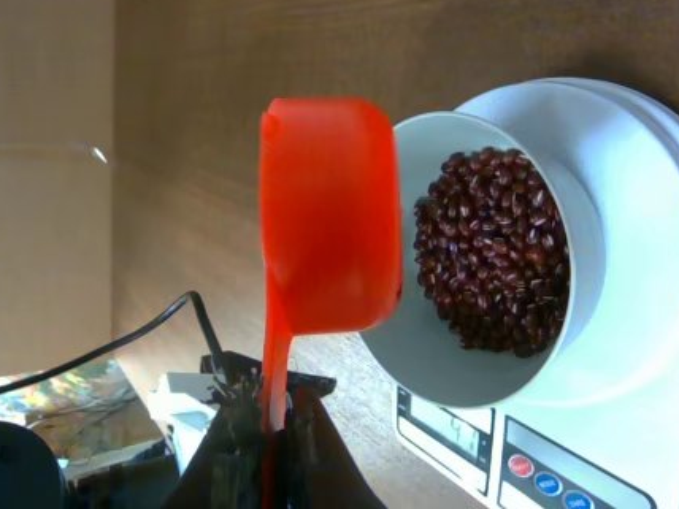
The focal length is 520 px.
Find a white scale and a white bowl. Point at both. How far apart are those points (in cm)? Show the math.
White scale: at (598, 446), depth ≈ 21.8 cm
White bowl: at (457, 376), depth ≈ 22.7 cm
Gap across the image ≈ 6.4 cm
Depth gap = 22.7 - 21.8 = 0.9 cm
Straight-line distance = √(gap across the image² + depth gap²) = √(6.4² + 0.9²) = 6.5 cm
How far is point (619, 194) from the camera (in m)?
0.190
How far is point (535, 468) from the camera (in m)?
0.247
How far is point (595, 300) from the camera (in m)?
0.189
